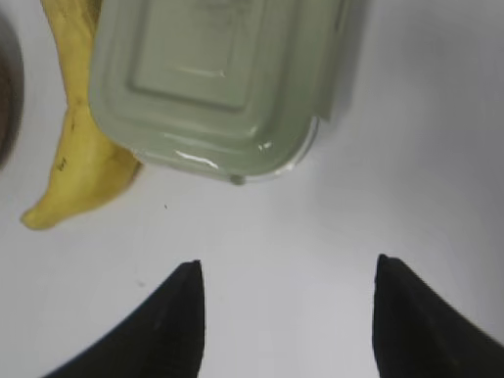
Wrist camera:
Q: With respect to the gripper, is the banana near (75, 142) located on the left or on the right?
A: That's left.
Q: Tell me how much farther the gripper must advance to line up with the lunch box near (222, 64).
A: About 9.8 cm.
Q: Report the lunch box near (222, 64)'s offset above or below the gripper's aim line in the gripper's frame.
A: It's 4.0 cm up in the gripper's frame.
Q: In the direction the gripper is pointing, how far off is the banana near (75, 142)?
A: It's 13.0 cm.
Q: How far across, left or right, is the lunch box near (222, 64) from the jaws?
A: I'd say 2.4 cm left.
